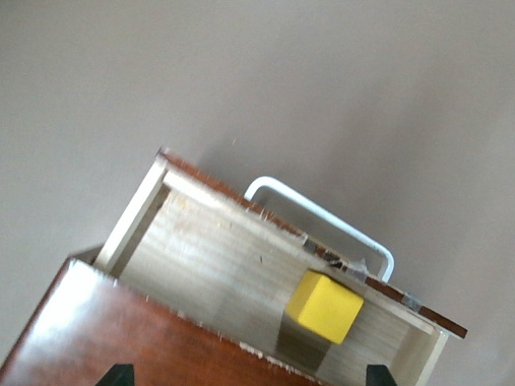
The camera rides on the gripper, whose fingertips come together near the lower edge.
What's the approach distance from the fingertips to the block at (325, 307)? Roughly 19.5 centimeters ahead of the tips.
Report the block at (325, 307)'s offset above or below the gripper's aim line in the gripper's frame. Shift 2.9 centimeters down.
